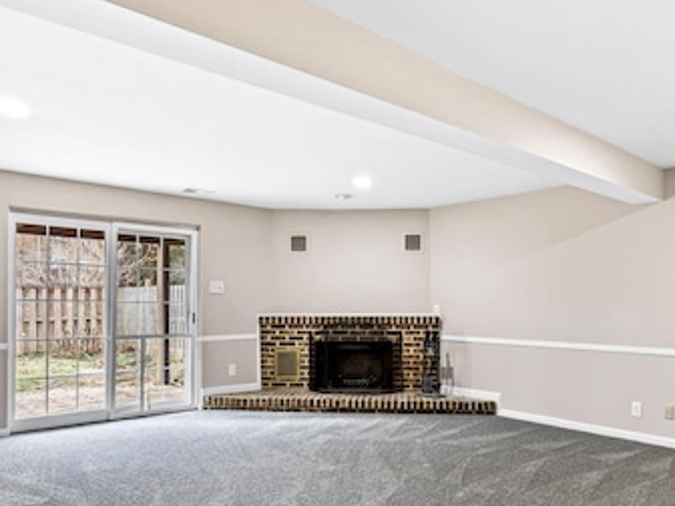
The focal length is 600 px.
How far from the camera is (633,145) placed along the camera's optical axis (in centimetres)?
440

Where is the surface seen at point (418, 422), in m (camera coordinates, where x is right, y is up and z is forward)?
(0.81, -1.70, 5.77)

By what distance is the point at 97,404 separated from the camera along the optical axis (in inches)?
243

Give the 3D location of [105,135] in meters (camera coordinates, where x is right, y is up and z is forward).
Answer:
(-1.64, 0.82, 4.51)

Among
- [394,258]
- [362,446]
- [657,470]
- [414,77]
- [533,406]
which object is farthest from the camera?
[394,258]

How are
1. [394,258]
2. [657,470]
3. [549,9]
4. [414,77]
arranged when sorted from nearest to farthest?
[549,9]
[414,77]
[657,470]
[394,258]

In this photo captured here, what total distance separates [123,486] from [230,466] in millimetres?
761

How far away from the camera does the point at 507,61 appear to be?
3059mm

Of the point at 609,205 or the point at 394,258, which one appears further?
the point at 394,258

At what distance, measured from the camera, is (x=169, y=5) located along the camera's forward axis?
2175mm

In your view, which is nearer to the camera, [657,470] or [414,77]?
[414,77]

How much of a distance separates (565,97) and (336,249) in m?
4.26

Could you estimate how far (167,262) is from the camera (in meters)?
6.87

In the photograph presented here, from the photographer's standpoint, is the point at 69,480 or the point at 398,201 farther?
the point at 398,201

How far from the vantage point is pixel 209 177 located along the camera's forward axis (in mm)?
5830

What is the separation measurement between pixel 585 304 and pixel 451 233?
1.94m

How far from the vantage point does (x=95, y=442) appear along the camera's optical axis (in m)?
5.18

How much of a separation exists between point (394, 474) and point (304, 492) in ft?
2.34

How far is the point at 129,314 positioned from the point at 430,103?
4.57 metres

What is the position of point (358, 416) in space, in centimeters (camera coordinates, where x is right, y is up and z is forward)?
(23, -173, 615)

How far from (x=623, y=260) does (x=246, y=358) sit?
441 centimetres

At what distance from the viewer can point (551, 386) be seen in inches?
225

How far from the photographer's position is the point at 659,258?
501 cm
